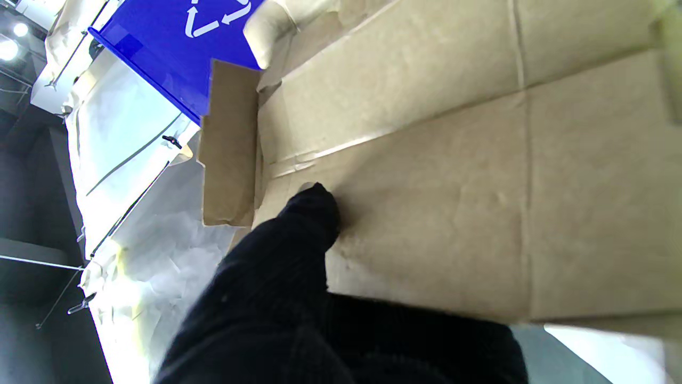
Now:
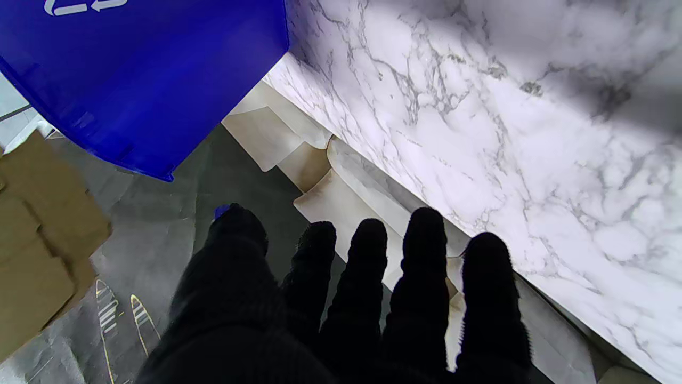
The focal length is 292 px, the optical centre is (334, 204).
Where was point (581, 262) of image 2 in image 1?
out of view
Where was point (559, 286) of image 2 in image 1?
out of view
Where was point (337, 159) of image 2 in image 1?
hidden
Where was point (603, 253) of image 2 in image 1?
out of view
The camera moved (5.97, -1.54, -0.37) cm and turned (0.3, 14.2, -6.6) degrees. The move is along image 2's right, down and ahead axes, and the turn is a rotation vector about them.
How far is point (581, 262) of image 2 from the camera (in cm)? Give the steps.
In image 1: out of view, so can't triangulate
Estimated depth ≈ 27.2 cm
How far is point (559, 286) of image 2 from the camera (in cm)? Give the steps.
In image 1: out of view, so can't triangulate
Estimated depth ≈ 33.6 cm
